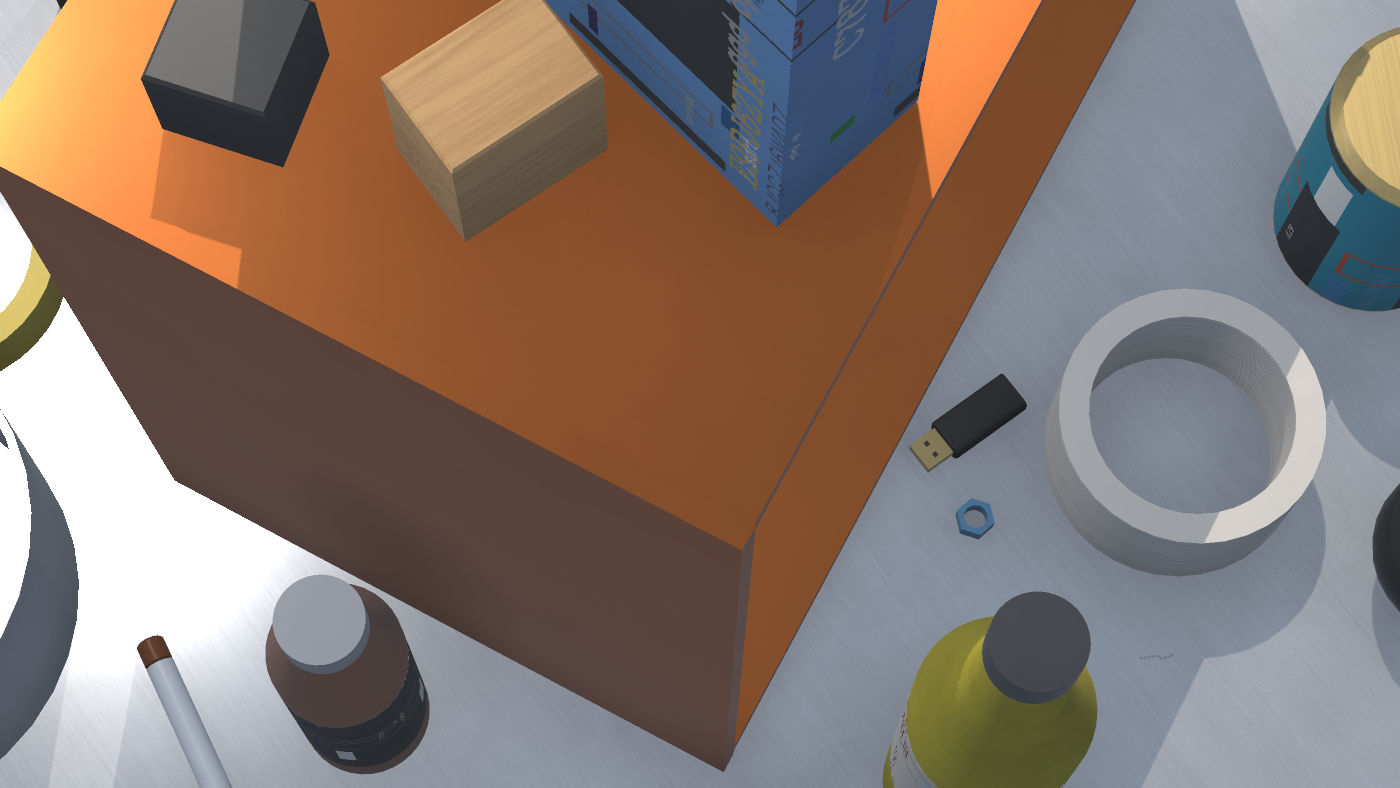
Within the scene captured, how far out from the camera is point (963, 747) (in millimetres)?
893

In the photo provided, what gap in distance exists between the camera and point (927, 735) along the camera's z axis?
0.908 m

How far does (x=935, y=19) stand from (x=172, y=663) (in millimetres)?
420

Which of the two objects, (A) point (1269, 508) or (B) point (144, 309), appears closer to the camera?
(B) point (144, 309)

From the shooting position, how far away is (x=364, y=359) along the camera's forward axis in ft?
2.513

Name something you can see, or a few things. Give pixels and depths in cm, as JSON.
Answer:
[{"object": "bottle", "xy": [347, 674], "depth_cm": 93.2}, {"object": "block", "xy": [497, 112], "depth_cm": 73.0}]

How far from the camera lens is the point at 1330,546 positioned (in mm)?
1077

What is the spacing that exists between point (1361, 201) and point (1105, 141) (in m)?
0.136

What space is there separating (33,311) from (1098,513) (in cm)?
40.8

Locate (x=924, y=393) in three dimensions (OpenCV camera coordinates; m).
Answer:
(0.086, 0.000, 1.091)

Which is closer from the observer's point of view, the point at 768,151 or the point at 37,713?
the point at 768,151

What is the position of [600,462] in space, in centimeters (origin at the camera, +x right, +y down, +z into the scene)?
(-2.6, 1.8, 75.3)

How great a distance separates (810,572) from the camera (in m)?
1.065

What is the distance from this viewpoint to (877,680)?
106.0 cm

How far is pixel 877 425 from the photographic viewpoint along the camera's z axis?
1.083 m

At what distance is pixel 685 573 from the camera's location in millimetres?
800

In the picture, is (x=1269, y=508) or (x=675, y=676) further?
(x=1269, y=508)

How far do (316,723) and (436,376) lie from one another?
0.794 feet
